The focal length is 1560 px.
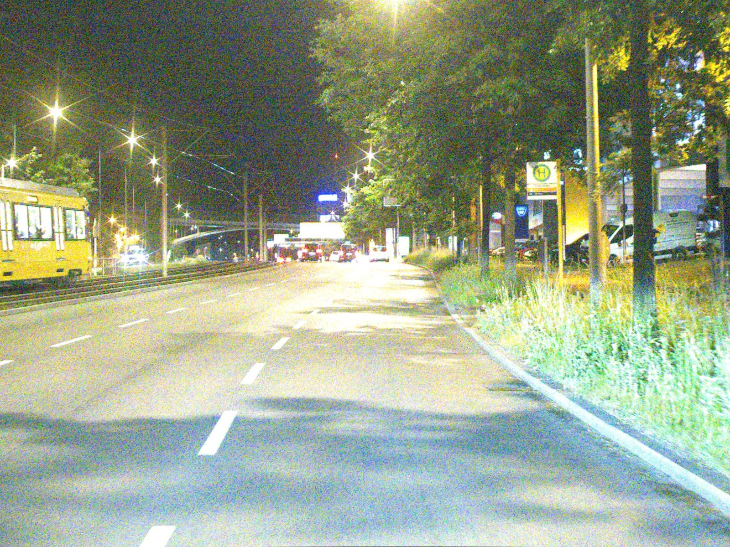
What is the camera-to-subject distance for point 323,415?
1439cm

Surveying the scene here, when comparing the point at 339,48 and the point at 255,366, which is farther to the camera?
the point at 339,48

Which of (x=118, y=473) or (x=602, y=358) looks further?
(x=602, y=358)

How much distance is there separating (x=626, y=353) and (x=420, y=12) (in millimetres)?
24435

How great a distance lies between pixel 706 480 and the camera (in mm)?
9948

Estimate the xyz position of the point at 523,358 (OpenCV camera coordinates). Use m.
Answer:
(2.06, 1.10, 20.27)

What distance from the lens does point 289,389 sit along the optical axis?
55.4 ft

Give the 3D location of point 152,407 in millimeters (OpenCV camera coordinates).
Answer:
(-2042, 1277, 15074)

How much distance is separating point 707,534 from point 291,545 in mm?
2289

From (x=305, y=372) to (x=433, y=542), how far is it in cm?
1127

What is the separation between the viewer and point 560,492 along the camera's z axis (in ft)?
32.5

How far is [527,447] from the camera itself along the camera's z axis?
40.1 feet

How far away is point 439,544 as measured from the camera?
8177 mm

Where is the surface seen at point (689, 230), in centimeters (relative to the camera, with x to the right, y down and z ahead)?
(1542, -201, 7416)

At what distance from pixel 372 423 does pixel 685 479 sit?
4.15 meters

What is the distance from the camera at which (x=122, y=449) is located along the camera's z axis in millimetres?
11953

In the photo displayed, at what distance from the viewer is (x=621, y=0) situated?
20.2m

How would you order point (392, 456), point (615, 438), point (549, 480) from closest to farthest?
point (549, 480) → point (392, 456) → point (615, 438)

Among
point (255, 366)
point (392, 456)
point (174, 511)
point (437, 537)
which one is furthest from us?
point (255, 366)

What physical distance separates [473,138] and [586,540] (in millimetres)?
40214

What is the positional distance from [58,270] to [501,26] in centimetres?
2376

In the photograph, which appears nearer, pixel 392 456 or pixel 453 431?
pixel 392 456

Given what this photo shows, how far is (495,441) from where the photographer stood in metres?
12.5
